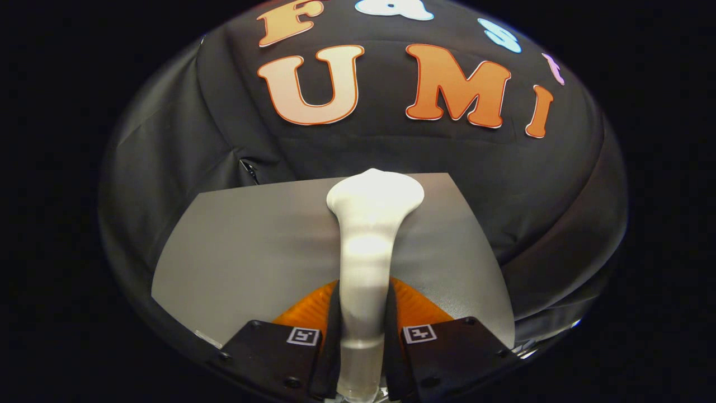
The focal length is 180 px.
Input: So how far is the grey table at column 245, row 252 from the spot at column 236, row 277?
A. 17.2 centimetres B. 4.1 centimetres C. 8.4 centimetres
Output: B
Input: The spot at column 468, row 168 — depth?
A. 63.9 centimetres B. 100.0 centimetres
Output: A
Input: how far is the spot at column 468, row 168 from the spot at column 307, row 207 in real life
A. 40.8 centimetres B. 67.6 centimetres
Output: B
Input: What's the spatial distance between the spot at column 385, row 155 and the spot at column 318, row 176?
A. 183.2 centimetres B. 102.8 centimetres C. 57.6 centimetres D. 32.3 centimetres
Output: D
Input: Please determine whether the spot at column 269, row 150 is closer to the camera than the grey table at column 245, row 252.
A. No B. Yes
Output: A
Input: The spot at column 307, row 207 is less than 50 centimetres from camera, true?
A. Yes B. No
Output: A
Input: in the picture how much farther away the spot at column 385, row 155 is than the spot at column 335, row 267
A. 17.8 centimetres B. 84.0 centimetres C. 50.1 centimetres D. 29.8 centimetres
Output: C
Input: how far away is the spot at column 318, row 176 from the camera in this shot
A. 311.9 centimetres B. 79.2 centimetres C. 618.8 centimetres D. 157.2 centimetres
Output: B
